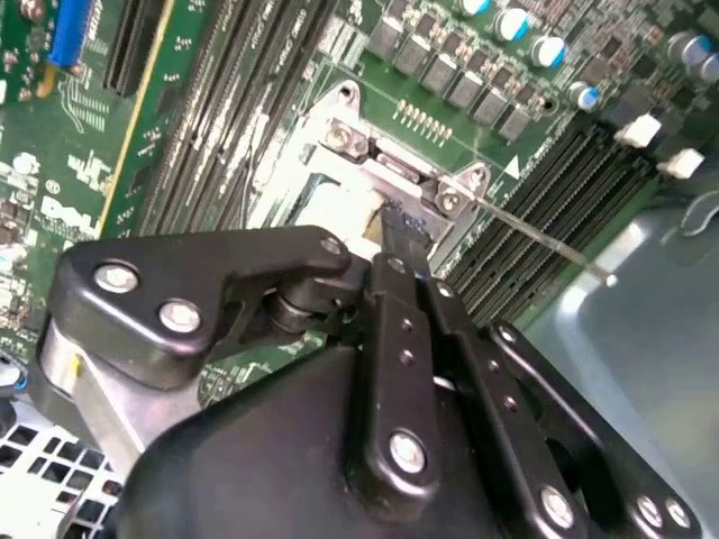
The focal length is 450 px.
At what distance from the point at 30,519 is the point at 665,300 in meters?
0.304

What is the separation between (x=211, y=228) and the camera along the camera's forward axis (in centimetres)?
17.7

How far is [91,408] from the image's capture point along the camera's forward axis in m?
0.069

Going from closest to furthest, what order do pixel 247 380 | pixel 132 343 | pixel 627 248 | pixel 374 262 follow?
pixel 132 343
pixel 374 262
pixel 627 248
pixel 247 380

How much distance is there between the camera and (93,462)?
25.6 centimetres

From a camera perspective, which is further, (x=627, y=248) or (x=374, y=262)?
(x=627, y=248)

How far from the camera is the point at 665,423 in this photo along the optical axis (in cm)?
13.0

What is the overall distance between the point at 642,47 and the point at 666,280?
0.255ft

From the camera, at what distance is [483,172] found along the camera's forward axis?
164 millimetres

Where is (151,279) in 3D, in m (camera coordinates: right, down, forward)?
(-0.034, 0.002, 0.073)

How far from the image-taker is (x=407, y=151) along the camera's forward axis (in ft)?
0.520

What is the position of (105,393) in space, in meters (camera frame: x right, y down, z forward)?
(-0.037, 0.019, 0.065)

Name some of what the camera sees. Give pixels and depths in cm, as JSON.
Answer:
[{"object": "chip", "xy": [327, 210], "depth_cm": 16.6}]

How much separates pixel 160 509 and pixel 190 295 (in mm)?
35

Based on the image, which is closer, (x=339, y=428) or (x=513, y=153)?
(x=339, y=428)

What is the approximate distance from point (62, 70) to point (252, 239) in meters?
0.110

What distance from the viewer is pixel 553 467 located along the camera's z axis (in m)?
0.073

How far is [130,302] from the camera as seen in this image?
0.219 ft
